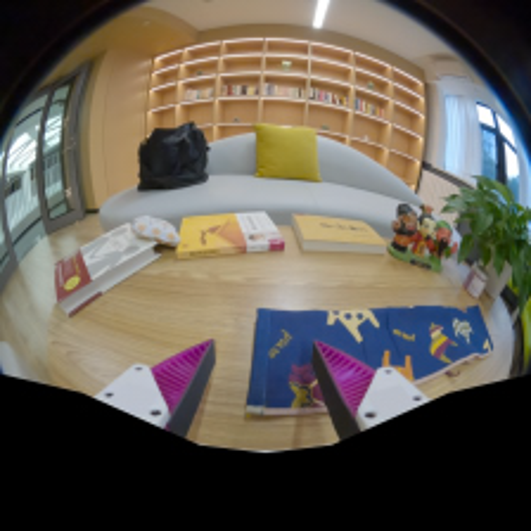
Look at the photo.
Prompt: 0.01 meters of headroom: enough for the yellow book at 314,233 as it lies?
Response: No.

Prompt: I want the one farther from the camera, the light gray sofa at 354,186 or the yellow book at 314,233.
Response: Of the light gray sofa at 354,186 and the yellow book at 314,233, the one sitting further away is the light gray sofa.

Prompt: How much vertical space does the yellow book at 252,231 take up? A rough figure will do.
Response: In this pose, the height of the yellow book at 252,231 is 0.02 meters.

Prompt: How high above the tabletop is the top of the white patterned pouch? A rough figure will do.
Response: Measured up from the tabletop, the highest point of the white patterned pouch is at 0.06 meters.

